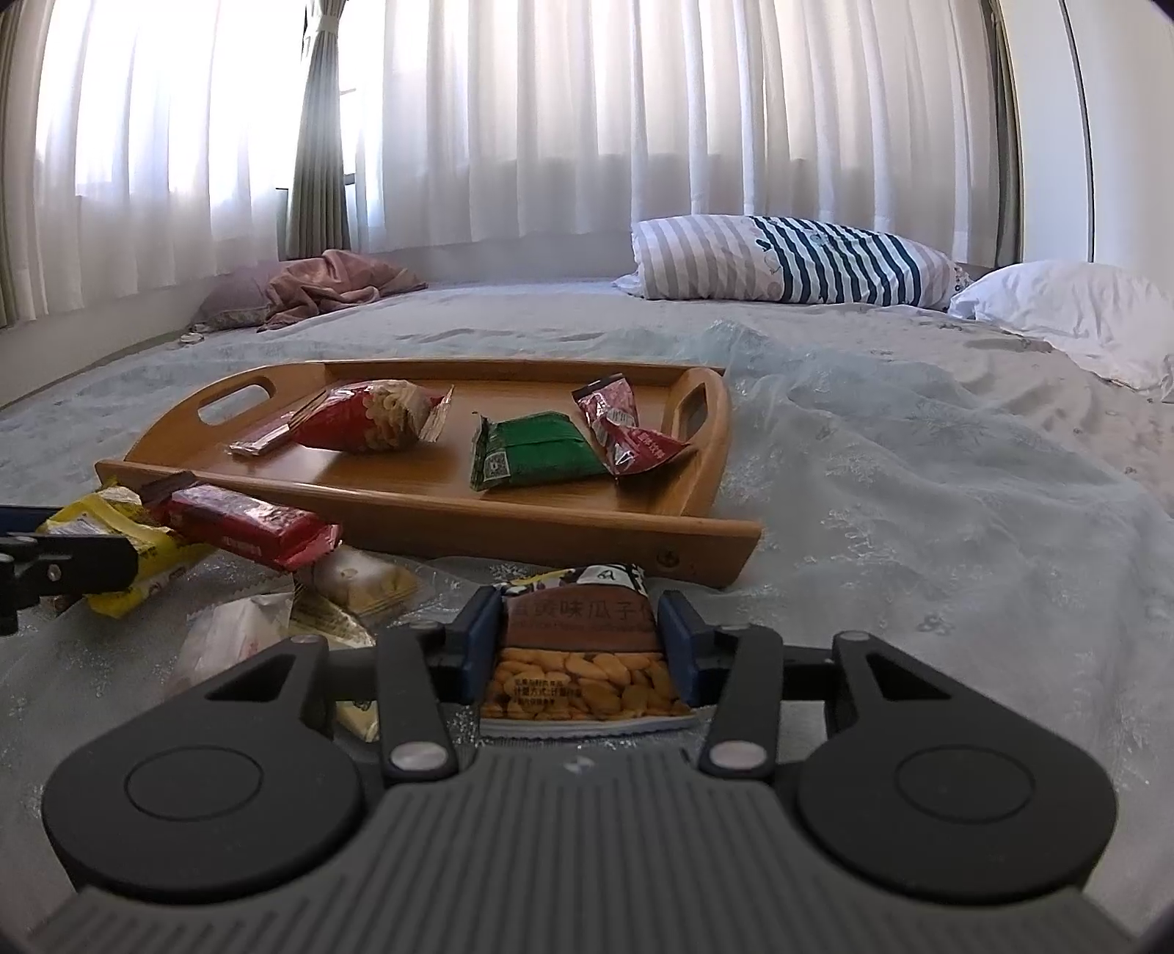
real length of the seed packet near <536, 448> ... 5.5 centimeters
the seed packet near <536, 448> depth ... 25.6 centimeters
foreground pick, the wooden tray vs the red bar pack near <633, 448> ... the wooden tray
